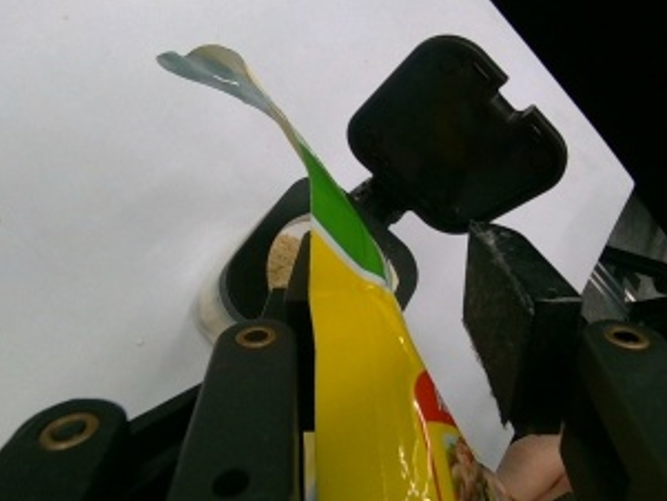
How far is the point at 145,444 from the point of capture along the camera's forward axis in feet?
0.226

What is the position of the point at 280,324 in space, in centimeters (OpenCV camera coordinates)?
(-0.8, 1.2, 7.8)

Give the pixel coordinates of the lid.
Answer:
[457,134]

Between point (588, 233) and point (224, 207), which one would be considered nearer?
point (224, 207)

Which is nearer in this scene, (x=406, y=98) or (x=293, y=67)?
(x=406, y=98)

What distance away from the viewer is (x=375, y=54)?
14.08 inches

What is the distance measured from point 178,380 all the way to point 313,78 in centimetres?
21.0

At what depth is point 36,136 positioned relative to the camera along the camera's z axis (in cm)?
24.8

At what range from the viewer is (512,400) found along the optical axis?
0.082m

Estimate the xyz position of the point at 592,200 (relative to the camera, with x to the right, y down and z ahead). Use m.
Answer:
(0.236, -0.045, 0.424)

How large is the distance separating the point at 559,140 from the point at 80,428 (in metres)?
0.166

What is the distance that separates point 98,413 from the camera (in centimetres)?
6.3

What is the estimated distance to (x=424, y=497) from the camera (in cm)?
6.4

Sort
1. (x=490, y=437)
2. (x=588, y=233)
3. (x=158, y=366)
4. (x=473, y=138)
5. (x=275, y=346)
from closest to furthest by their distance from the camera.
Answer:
(x=275, y=346), (x=473, y=138), (x=158, y=366), (x=490, y=437), (x=588, y=233)

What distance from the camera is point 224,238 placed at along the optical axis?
0.276 m

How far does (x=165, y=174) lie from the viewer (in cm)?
27.0

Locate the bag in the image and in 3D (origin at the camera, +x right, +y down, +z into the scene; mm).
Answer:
[368,389], at (6, 22, 74)

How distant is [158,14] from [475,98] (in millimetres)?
214

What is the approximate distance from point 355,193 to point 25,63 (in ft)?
0.601
